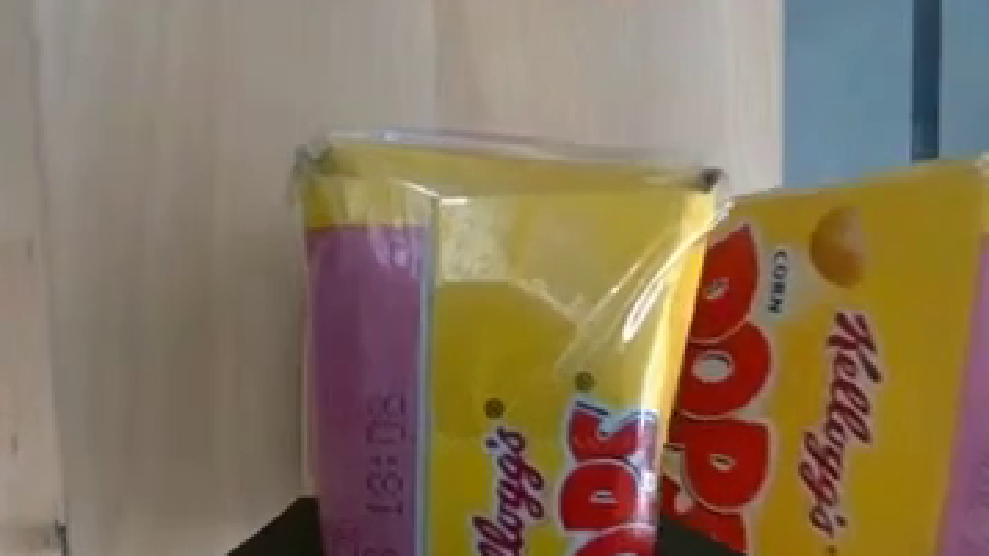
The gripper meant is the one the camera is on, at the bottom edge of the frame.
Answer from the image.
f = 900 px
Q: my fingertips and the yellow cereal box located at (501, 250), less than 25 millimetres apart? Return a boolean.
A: false
